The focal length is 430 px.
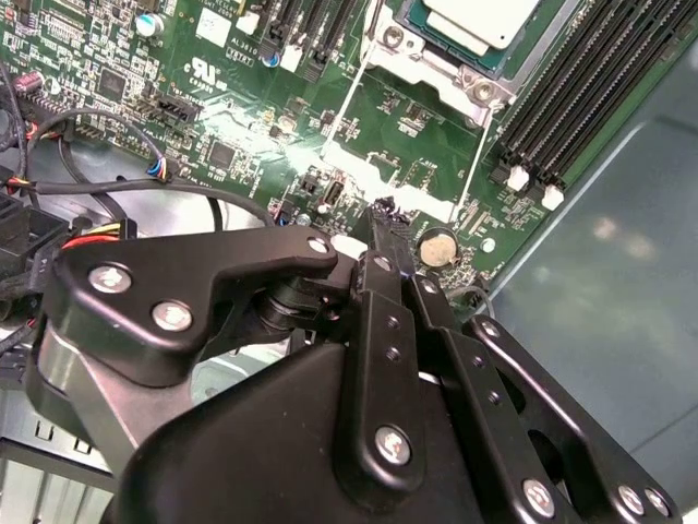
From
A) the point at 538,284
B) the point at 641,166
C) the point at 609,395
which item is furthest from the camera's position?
the point at 538,284

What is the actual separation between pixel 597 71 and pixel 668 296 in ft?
0.343

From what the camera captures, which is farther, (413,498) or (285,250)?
(285,250)

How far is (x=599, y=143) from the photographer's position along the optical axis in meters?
0.205

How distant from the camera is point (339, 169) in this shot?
0.218 metres

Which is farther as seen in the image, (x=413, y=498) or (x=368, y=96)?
(x=368, y=96)

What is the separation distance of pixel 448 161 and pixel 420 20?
0.213 feet

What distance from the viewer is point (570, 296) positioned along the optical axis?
0.619 feet

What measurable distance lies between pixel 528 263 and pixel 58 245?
0.729 ft

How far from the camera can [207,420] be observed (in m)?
0.060

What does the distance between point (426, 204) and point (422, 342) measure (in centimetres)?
12.8

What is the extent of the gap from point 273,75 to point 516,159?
4.70 inches

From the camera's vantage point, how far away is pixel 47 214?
18.9 centimetres

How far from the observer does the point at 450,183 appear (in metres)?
0.219

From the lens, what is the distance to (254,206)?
0.716 feet

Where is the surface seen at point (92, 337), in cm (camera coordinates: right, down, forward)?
(-3.9, 1.2, 6.6)

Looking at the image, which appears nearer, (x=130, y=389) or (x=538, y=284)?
(x=130, y=389)

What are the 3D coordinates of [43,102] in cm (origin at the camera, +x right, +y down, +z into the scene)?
(-14.7, -7.6, 20.5)

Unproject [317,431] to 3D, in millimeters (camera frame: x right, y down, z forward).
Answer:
(-5, 27, 68)

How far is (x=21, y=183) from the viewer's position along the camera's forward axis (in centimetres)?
20.2

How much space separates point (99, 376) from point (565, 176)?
21.6 cm

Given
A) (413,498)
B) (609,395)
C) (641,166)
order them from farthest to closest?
(641,166), (609,395), (413,498)

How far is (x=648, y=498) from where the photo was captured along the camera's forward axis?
0.085m
